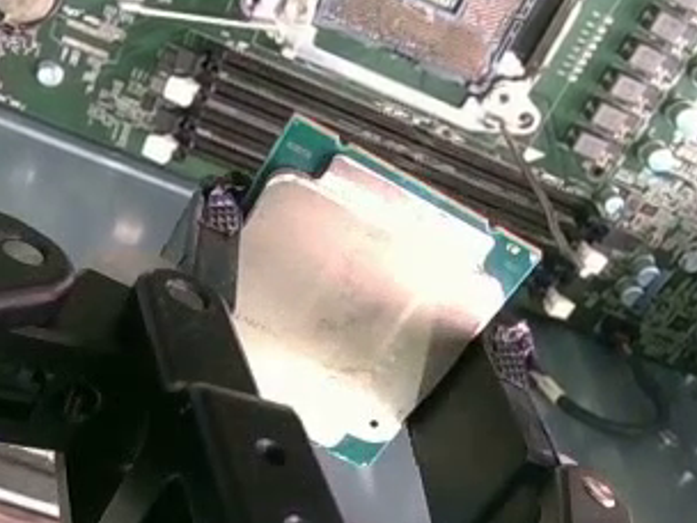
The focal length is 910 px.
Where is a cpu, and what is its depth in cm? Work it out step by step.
Position in the image: (358, 317)
Endpoints: (241, 240), (454, 362)
Apparent size = √((454 - 241)² + (362 - 240)²) = 245 px
True size ≈ 4.2 cm
Distance from the camera = focal length × true size / apparent size = 910 × 4.2 / 245 = 15.6 cm
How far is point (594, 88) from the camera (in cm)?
28.7
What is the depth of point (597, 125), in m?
0.288
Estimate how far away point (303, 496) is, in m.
0.085
